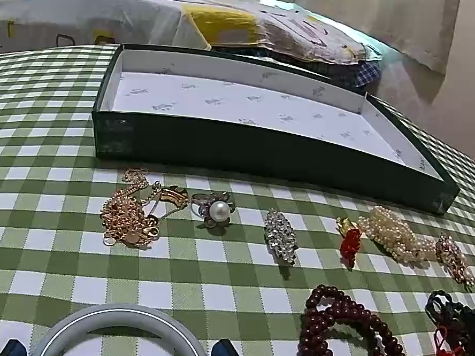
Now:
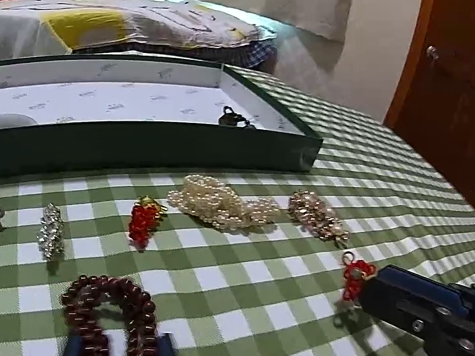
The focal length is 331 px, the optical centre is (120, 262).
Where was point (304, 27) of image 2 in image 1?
[410, 54]
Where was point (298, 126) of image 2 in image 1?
[438, 171]
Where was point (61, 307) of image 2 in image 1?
[302, 312]
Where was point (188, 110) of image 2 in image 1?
[346, 134]
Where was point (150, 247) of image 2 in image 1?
[355, 267]
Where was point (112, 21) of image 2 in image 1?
[246, 24]
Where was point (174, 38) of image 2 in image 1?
[297, 49]
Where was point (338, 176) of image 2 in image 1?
[461, 223]
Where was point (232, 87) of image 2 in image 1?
[375, 117]
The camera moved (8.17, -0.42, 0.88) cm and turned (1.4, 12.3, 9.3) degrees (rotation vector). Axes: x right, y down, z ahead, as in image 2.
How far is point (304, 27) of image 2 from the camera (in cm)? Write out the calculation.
Match in image 1: (410, 54)
Lens distortion: too large to triangulate
Estimated depth ~ 111.5 cm
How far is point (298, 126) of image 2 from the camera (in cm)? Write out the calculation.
Match in image 1: (438, 171)
Lens distortion: too large to triangulate
Estimated depth ~ 24.9 cm
